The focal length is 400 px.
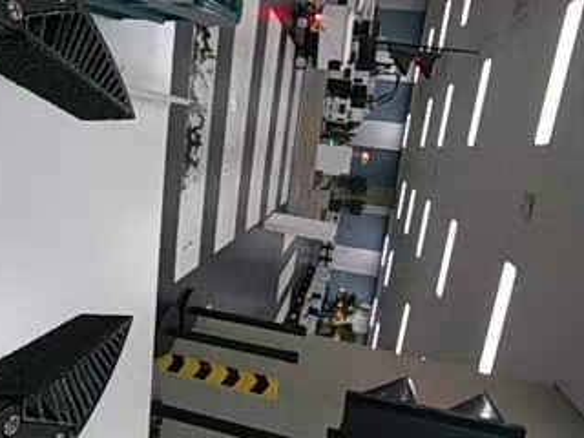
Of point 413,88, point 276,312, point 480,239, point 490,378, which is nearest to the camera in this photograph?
point 490,378

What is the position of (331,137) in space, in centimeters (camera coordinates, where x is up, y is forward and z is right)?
(193.4, 947.7, 91.8)

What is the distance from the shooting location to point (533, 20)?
14.563ft

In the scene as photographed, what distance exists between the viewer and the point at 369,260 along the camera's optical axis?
14.201 m

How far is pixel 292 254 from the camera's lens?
8.367 m

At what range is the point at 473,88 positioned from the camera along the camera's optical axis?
6.474 meters

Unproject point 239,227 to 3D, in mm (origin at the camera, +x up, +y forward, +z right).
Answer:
(-83, 3963, -527)

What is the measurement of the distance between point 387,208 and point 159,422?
12288 millimetres

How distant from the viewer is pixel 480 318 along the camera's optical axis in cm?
450.2

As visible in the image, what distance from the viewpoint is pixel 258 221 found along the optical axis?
4.789m

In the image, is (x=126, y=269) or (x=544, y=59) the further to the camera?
(x=544, y=59)

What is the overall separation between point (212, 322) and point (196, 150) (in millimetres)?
1414

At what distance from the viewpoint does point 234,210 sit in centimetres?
372.0

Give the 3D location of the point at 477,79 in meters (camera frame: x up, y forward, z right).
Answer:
(2.199, 6.327, 2.901)

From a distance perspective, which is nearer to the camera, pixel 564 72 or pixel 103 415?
pixel 103 415

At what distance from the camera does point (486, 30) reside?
6.164 meters

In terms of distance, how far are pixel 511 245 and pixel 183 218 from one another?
325.9 centimetres

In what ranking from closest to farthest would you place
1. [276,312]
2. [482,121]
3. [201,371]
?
[201,371] < [482,121] < [276,312]

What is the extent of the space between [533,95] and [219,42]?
129.70 inches

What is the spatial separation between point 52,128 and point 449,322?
5.995 m

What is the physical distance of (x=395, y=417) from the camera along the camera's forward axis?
1.645 meters

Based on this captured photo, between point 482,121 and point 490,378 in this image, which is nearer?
point 490,378

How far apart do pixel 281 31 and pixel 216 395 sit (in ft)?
12.357
